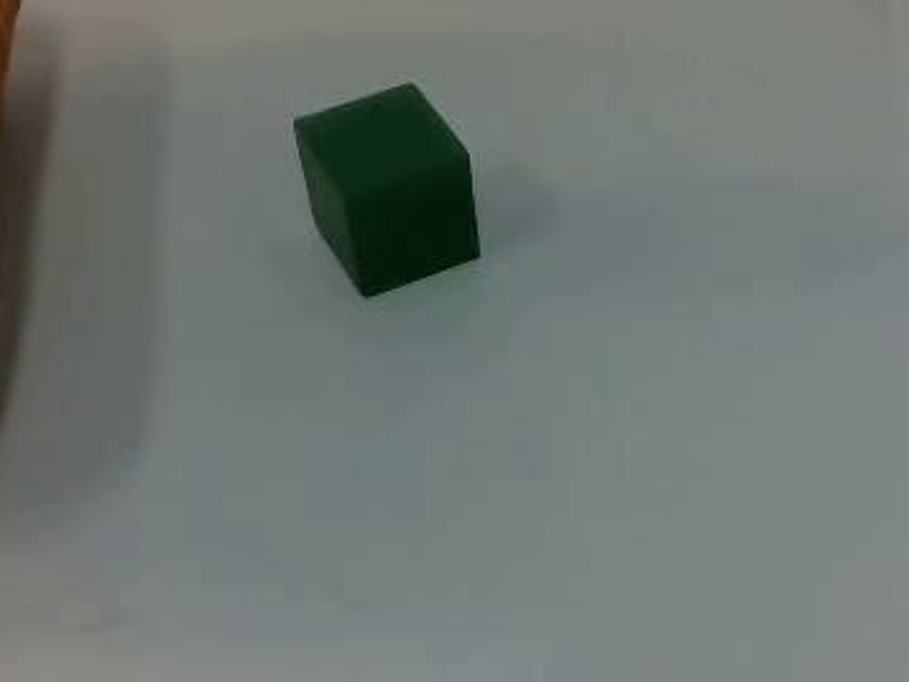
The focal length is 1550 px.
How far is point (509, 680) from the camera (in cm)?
46.3
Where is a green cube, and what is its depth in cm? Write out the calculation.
Location: (381, 159)
Opposite edges: (362, 100), (421, 277)
Apparent size = √((421 − 362)² + (277 − 100)²) = 187 px
Real size ≈ 6.6 cm
Depth = focal length × real size ÷ apparent size = 1550 × 6.6 ÷ 187 = 54.7 cm
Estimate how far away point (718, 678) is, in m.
0.461
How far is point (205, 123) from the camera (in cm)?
64.7
